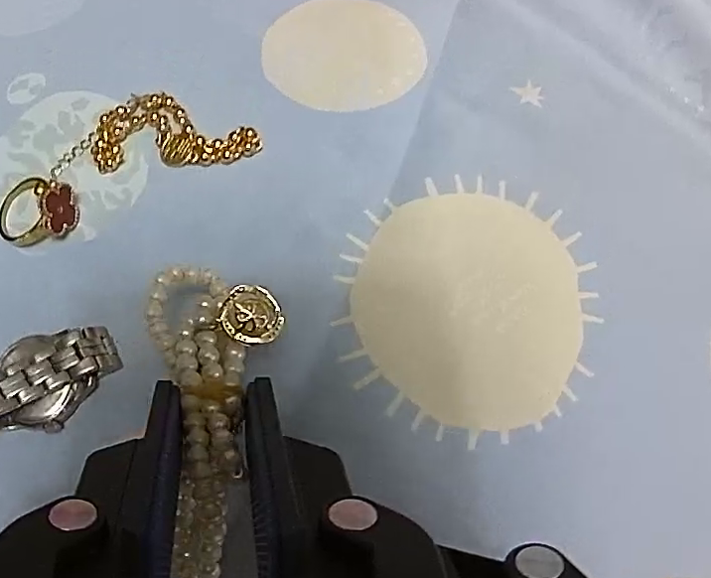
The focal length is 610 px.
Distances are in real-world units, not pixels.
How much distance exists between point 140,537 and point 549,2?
0.647 ft

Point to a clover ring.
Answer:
[43, 211]

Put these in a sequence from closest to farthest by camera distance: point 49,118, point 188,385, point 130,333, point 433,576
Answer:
point 433,576 < point 188,385 < point 130,333 < point 49,118

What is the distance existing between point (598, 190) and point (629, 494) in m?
0.081

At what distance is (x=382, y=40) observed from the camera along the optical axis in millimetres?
177

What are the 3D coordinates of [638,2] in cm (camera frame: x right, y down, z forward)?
(10.8, -9.7, 18.7)

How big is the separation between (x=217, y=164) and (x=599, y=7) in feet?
0.470

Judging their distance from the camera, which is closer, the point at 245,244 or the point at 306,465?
the point at 306,465

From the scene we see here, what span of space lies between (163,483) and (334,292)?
7.2cm

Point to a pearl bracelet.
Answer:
(202, 360)

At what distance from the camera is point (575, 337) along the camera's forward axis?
0.483 feet

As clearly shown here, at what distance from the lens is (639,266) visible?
0.508ft

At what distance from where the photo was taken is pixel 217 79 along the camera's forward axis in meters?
0.169

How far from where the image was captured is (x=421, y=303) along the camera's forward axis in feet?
0.485

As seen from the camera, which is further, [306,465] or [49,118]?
[49,118]

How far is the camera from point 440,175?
161 millimetres

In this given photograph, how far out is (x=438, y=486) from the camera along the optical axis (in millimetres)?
132

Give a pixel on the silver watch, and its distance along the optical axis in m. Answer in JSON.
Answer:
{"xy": [23, 389], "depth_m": 0.122}

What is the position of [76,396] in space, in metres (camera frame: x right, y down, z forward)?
(-0.064, 0.026, 0.131)

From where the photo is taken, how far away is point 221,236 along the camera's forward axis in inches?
5.95
